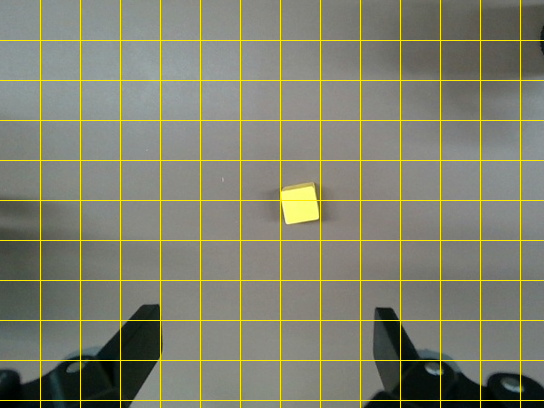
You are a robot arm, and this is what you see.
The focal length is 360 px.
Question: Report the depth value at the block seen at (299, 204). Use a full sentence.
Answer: Relative to the camera, the block seen at (299, 204) sits at a depth of 20.7 in.

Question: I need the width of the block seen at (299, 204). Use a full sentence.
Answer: The width of the block seen at (299, 204) is 2.1 in.

